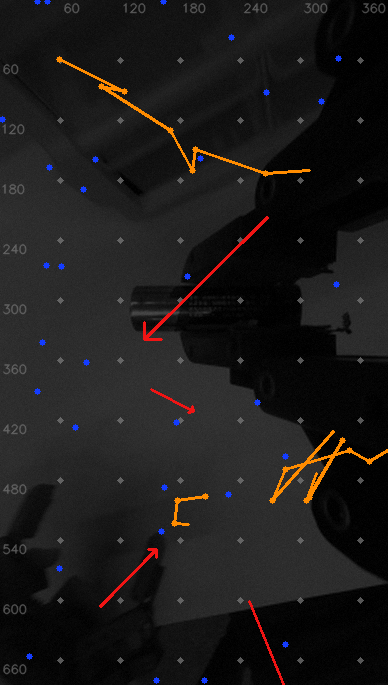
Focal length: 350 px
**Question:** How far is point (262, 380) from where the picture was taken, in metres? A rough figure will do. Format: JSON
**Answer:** {"estimate_m": 0.07}

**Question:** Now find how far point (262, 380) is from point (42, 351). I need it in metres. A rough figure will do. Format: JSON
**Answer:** {"estimate_m": 0.34}

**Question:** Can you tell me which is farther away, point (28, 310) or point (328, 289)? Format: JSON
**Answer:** {"estimate": "point (28, 310)"}

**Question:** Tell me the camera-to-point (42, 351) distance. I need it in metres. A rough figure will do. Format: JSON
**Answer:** {"estimate_m": 0.37}

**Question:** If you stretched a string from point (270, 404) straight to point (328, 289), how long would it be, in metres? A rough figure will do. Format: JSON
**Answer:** {"estimate_m": 0.24}

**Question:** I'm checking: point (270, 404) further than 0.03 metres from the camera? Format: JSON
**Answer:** {"estimate": true}

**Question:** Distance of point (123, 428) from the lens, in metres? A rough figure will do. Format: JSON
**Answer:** {"estimate_m": 0.34}

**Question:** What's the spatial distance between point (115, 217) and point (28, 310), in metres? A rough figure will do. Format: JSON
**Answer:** {"estimate_m": 0.14}

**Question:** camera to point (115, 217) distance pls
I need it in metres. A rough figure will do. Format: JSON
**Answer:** {"estimate_m": 0.34}

